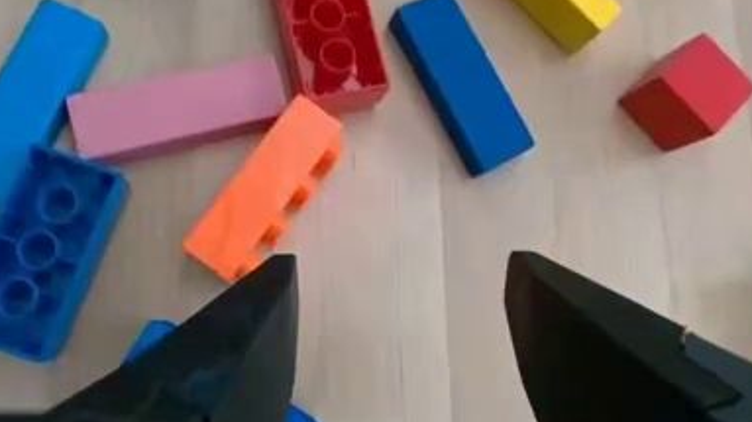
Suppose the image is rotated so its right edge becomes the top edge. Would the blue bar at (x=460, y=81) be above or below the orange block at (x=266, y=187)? Above.
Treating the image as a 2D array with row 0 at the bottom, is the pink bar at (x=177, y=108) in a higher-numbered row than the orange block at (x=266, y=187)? Yes.
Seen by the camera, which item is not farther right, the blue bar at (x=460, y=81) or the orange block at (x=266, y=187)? The orange block.
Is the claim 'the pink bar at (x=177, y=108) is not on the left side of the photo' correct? No.
